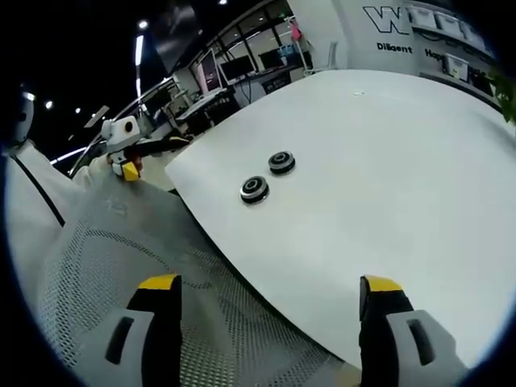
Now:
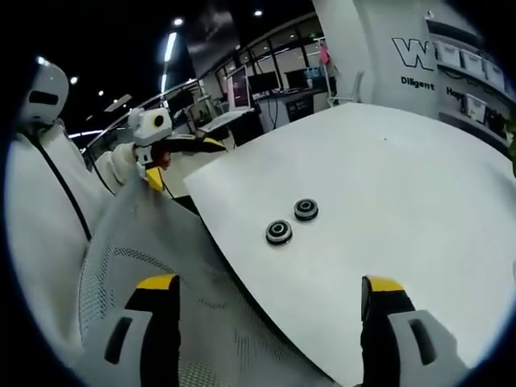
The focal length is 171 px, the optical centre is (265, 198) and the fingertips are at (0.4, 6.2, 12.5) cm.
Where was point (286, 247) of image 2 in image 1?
[262, 204]
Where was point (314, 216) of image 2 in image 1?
[291, 167]
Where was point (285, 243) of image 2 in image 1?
[260, 199]
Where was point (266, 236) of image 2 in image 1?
[240, 195]
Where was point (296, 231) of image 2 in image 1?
[272, 185]
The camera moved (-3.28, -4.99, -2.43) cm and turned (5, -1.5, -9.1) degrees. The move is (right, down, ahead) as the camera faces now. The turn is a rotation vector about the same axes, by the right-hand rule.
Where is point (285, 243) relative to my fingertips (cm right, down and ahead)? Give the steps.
Match in image 1: (260, 199)
Lens distortion: small
Corrected for the turn = (260, 199) rotated by (-5, 1.5, 9.1) degrees = (263, 213)
Disparity in y = 213 - 243 = -30 px
Pixels from centre = 213 - 198 = 15 px
Depth = (focal length * move down - pixels from centre * move ahead) / disparity = (171 * (-4.99) - 15 * (-2.43)) / (-30) = (-853.29 - (-36.45)) / (-30) = -816.84 / (-30) = 27.2 cm
Right of the camera: about 3.1 cm
Down from the camera: about 7.4 cm
From the fingertips = (right, down, depth) - fingertips = (3.1, 7.4, 27.2) - (0.4, 6.2, 12.5) = (2.7, 1.2, 14.7) cm
Between the fingers? no
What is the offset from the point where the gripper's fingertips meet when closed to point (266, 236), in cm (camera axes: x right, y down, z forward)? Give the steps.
Match in image 1: (240, 195)
Lens distortion: small
Corrected for the turn = (240, 195) rotated by (-5, 1.5, 9.1) degrees = (244, 206)
Disparity in y = 206 - 236 = -30 px
Pixels from centre = 206 - 198 = 8 px
Depth = (focal length * move down - pixels from centre * move ahead) / disparity = (171 * (-4.99) - 8 * (-2.43)) / (-30) = (-853.29 - (-19.44)) / (-30) = -833.85 / (-30) = 27.8 cm
Right of the camera = (x - centre x) * depth / focal length = (266 - 265) * 27.8 / 171 = 0.2 cm
Down from the camera = (y - centre y) * depth / focal length = (236 - 198) * 27.8 / 171 = 6.2 cm
From the fingertips = (right, down, depth) - fingertips = (0.2, 6.2, 27.8) - (0.4, 6.2, 12.5) = (-0.2, 0.0, 15.3) cm
Between the fingers? no
